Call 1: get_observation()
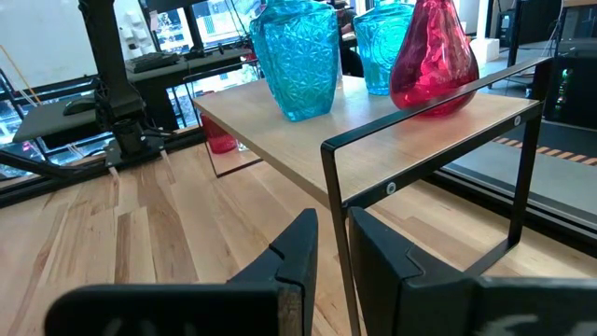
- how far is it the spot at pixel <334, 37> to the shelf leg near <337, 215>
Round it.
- 17 cm.
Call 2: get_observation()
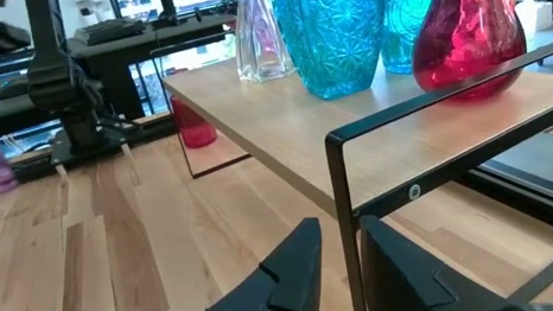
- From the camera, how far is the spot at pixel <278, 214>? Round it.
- 44 cm.
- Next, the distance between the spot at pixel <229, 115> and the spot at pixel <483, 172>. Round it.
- 28 cm.
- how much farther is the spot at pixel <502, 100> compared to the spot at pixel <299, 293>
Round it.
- 17 cm.
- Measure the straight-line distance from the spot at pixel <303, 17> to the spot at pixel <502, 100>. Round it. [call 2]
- 14 cm.
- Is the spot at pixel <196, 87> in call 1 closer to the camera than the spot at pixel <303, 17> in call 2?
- Nope.
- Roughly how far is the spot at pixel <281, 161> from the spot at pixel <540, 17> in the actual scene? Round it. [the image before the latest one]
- 418 cm.
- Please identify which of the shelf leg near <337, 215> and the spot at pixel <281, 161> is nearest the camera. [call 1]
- The shelf leg near <337, 215>.
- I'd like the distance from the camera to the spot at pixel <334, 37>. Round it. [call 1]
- 26 cm.
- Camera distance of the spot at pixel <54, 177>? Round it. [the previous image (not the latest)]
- 62 cm.
